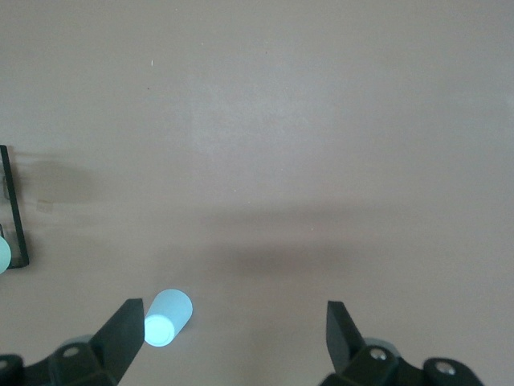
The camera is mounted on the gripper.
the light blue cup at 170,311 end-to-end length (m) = 0.101
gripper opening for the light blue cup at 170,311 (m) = 0.064
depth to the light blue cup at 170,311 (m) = 0.523
